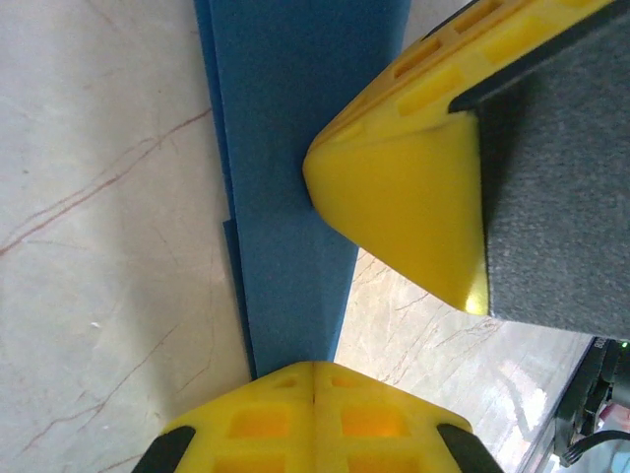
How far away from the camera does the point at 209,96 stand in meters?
0.064

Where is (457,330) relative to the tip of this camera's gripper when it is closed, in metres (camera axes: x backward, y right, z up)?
(-0.054, 0.055, 0.000)

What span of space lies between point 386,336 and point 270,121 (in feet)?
0.241

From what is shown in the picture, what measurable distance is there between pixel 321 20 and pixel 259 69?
0.058ft

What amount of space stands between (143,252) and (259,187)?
0.023 metres

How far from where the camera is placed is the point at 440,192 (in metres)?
0.052

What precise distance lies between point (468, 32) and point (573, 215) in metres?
0.038

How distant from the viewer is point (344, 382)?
8.0 cm

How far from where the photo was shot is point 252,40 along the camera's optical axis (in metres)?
0.065

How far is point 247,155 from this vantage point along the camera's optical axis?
69 mm

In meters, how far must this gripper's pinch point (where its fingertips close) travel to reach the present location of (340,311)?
0.018

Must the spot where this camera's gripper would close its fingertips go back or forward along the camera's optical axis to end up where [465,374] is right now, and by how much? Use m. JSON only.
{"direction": "forward", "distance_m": 0.068}

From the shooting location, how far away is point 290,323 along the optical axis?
0.277 ft

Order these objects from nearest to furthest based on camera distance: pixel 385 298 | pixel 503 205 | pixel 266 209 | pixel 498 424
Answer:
pixel 503 205, pixel 266 209, pixel 385 298, pixel 498 424

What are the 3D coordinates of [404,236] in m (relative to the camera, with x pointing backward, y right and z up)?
(-0.064, 0.016, 0.000)

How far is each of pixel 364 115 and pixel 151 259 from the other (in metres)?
0.044

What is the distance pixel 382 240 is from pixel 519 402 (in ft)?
0.690

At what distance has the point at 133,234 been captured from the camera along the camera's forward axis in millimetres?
60

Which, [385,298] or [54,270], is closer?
[54,270]

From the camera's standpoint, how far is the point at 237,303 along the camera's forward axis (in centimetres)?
7.7

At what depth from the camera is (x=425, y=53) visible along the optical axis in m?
0.076

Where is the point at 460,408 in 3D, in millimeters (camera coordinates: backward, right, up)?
(-164, 65, -73)

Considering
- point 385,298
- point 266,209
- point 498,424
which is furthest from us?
point 498,424

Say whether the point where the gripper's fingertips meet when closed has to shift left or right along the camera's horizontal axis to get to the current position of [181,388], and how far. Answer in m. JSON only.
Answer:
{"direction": "left", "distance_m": 0.025}

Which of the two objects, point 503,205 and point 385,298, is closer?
point 503,205

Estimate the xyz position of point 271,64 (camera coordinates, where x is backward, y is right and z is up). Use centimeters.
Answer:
(-6.8, -0.7, 3.0)
